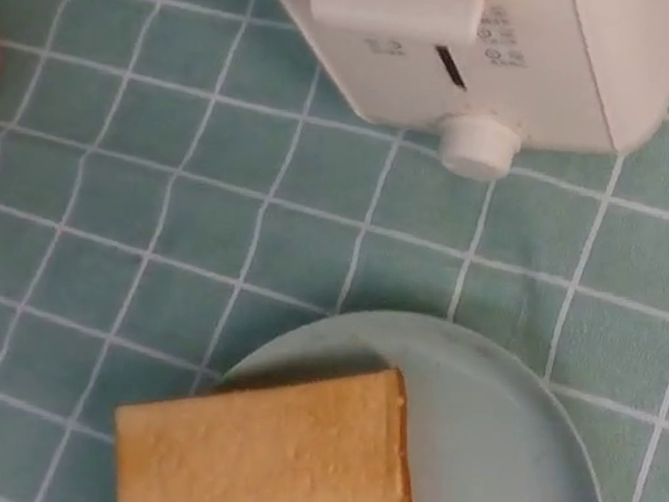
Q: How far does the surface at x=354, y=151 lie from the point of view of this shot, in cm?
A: Around 53.2 cm.
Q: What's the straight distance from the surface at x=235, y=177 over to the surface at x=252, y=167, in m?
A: I'd say 0.009 m.
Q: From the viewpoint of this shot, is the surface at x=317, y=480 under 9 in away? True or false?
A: False
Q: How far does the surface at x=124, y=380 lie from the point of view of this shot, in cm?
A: The depth is 53.4 cm.
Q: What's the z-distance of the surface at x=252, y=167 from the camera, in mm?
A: About 549 mm from the camera.
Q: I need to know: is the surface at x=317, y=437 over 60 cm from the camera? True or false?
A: False
